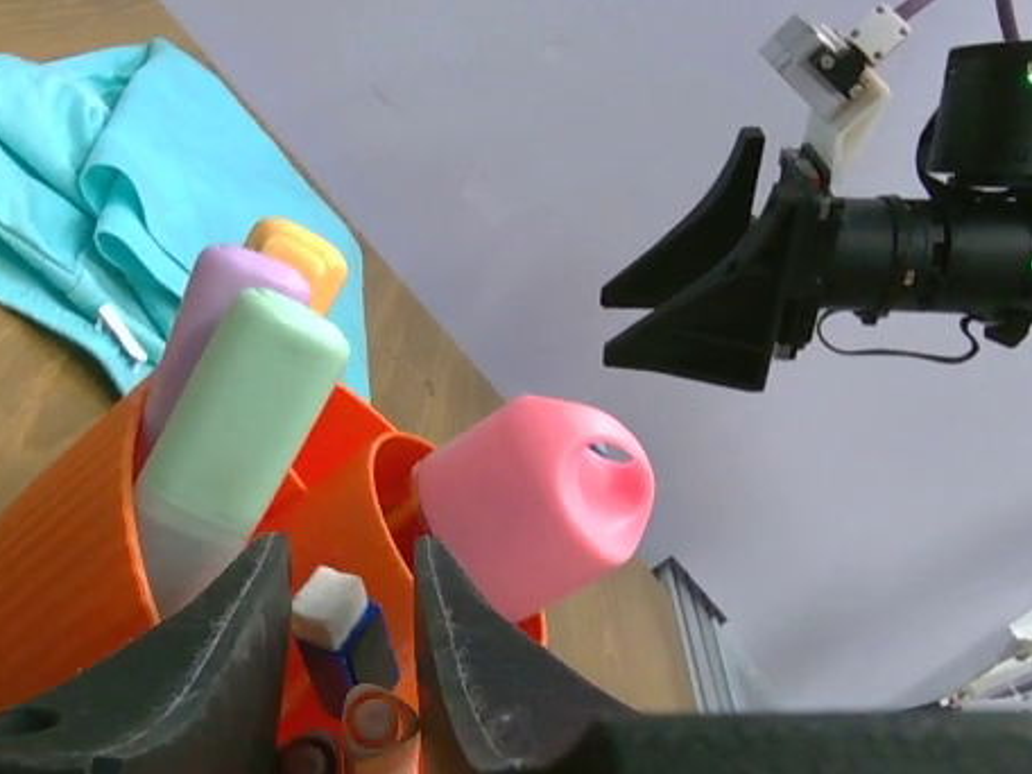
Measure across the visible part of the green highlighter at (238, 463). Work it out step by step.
Actual span: about 2.3 cm
Edge pixels: (166, 424), (279, 485)
Apparent span = sqrt((279 - 166)^2 + (485 - 424)^2) = 128 px
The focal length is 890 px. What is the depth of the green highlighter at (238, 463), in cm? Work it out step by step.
Depth = focal length * actual span / apparent span = 890 * 2.3 / 128 = 16.0 cm
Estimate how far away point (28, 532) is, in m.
0.18
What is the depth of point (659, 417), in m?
0.78
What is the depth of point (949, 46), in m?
0.64
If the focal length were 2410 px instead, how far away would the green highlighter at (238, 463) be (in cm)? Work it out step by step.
Depth = focal length * actual span / apparent span = 2410 * 2.3 / 128 = 43.3 cm
